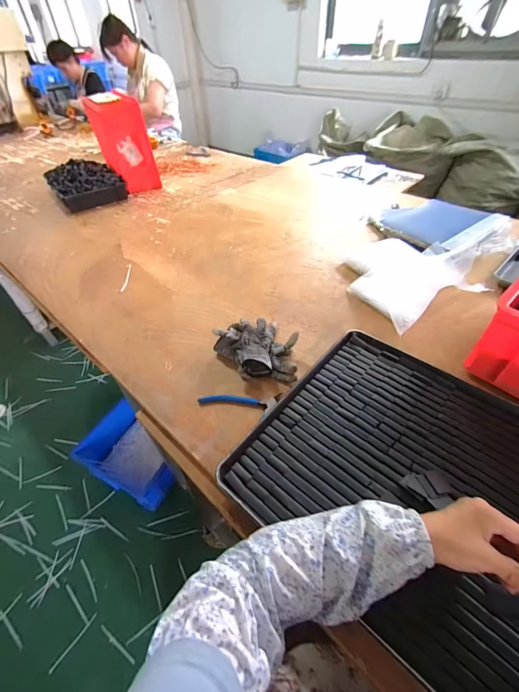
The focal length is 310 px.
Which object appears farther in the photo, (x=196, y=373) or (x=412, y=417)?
(x=196, y=373)

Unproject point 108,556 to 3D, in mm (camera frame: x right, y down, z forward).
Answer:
(-495, 690, 1011)

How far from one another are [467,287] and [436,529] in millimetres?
617

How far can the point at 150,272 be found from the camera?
85.1 cm

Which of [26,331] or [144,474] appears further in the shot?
[26,331]

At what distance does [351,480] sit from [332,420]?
0.09 m

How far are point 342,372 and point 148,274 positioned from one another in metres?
0.59

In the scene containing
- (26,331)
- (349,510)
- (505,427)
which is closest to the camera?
(349,510)

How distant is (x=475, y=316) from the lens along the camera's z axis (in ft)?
2.23

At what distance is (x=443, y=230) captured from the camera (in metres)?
0.90

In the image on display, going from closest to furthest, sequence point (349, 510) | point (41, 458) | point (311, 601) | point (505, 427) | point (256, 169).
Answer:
point (311, 601) < point (349, 510) < point (505, 427) < point (41, 458) < point (256, 169)

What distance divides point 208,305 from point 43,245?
66.7 centimetres

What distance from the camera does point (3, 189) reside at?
1353 millimetres

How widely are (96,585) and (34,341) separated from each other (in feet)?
4.03

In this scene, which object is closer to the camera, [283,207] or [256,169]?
[283,207]

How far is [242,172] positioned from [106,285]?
0.96 meters

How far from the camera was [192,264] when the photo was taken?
0.88m

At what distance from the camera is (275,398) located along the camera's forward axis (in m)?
0.54

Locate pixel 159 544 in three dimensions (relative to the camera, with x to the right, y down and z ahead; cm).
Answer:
(-33.6, 66.4, 103.1)

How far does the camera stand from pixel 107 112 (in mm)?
1082

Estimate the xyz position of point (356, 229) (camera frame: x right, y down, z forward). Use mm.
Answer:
(317, -382, 1011)

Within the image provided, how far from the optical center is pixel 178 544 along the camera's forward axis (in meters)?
1.03

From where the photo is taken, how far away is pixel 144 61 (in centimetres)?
201.1
